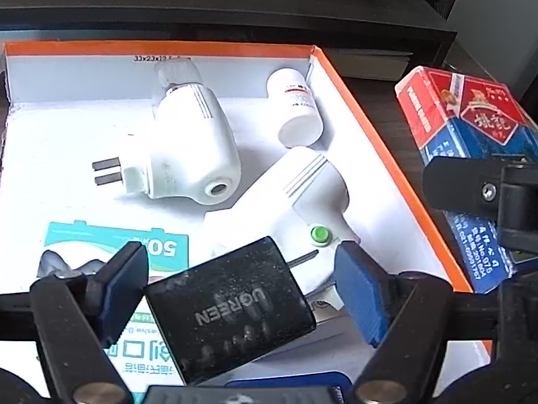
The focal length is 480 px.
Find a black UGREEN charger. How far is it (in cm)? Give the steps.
Pixel: (230, 308)
Edge pixels: (163, 339), (294, 280)
Apparent size = sqrt((294 - 163)^2 + (339 - 280)^2) = 144 px
Actual size: about 3.9 cm
Distance from the camera = focal length * actual size / apparent size = 480 * 3.9 / 144 = 13.0 cm
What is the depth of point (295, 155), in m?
0.21
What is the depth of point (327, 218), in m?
0.20
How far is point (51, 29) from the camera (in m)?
0.31
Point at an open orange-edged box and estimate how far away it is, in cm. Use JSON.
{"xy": [350, 140], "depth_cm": 31.2}
